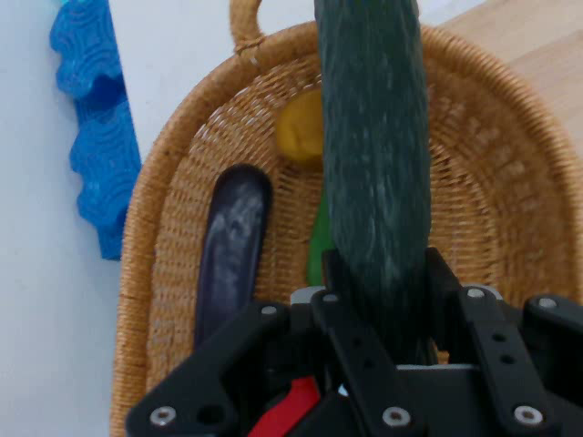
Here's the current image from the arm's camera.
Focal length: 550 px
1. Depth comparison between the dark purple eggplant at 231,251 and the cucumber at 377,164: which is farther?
the dark purple eggplant
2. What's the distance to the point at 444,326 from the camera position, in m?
0.159 metres
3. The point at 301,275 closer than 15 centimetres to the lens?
no
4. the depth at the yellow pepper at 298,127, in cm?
30.8 centimetres
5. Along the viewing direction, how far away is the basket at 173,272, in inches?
13.8 inches
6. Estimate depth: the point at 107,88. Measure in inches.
21.4 inches
